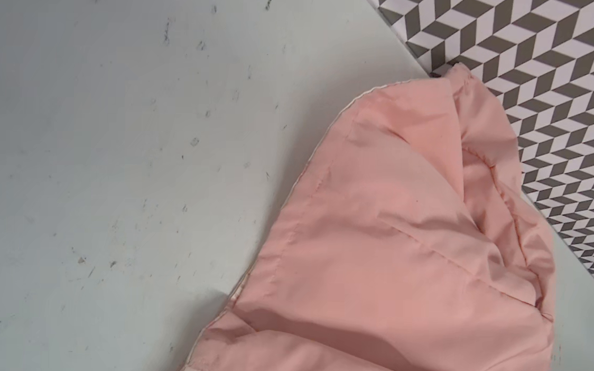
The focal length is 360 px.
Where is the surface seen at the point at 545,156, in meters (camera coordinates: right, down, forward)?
(0.365, -0.039, 0.500)

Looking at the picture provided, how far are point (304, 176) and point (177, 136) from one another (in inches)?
3.85

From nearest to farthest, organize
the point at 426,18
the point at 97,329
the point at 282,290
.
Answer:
1. the point at 97,329
2. the point at 282,290
3. the point at 426,18

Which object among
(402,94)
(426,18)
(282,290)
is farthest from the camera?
(426,18)

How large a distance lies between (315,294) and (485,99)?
0.936 feet

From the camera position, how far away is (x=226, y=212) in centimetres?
28.0

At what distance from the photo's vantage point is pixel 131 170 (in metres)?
0.25

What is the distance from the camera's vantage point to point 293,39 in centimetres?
36.6

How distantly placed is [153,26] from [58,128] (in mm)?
97

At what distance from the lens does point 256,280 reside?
27.1cm

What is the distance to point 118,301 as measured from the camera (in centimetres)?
22.5

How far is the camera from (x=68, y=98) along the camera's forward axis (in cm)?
23.8

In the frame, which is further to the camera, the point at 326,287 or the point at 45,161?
the point at 326,287

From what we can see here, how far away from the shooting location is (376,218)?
0.30 metres

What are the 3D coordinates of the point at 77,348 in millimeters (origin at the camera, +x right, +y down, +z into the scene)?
(-127, 91, 207)

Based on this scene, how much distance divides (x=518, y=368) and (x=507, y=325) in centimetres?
4.2

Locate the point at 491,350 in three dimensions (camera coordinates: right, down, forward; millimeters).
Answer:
(187, 148, 308)

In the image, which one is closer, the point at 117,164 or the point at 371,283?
the point at 117,164

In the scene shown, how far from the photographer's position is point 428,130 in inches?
13.58

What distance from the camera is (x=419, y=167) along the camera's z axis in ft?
1.07

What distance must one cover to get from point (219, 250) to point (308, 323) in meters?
0.09

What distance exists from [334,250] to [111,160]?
16.9 cm

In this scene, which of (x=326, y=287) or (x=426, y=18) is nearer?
(x=326, y=287)
